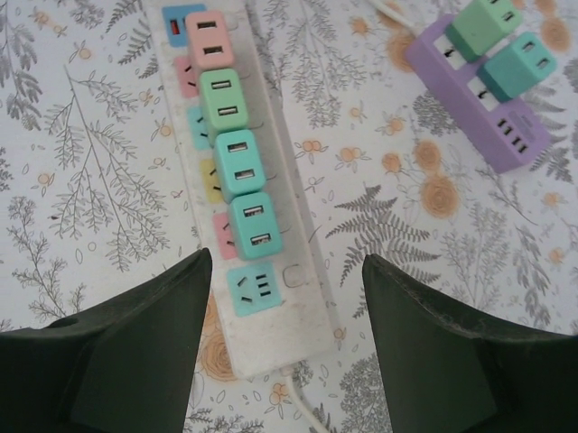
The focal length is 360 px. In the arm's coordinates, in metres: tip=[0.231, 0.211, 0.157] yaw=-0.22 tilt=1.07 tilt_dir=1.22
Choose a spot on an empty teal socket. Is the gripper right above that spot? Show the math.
Empty teal socket: pixel (253, 289)
Going straight down, the gripper lands at: (252, 269)
Offset right in the image: about 0.001 m
Offset up in the image: about -0.015 m
Image right, in the arm's axes = (cos(yaw), sin(yaw)) = (cos(-0.22), sin(-0.22)) = (0.976, -0.218)
Image up, in the arm's axes = (-sin(yaw), cos(yaw)) = (0.218, 0.976)
Move = offset right * image right + offset up * image up = 0.001 * (0.976, -0.218) + (-0.015) * (0.218, 0.976) = (-0.002, -0.015) m
Goal = tip + move = (0.231, 0.211) + (-0.002, -0.015) = (0.229, 0.196) m
Distance to move = sqrt((-0.002)^2 + (-0.015)^2) = 0.015 m
Lined up (within 0.02 m)? 0.015 < 0.02, so yes
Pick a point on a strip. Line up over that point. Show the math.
Strip: pixel (302, 315)
Going straight down, the gripper lands at: (252, 269)
Offset right in the image: about 0.038 m
Offset up in the image: about -0.033 m
Image right, in the arm's axes = (cos(yaw), sin(yaw)) = (cos(-0.22), sin(-0.22)) = (0.976, -0.218)
Image up, in the arm's axes = (-sin(yaw), cos(yaw)) = (0.218, 0.976)
Move = offset right * image right + offset up * image up = 0.038 * (0.976, -0.218) + (-0.033) * (0.218, 0.976) = (0.030, -0.040) m
Goal = tip + move = (0.231, 0.211) + (0.030, -0.040) = (0.261, 0.171) m
Distance to move = sqrt(0.030^2 + (-0.040)^2) = 0.050 m
Already lined up (within 0.02 m)? 0.050 >= 0.02, so no
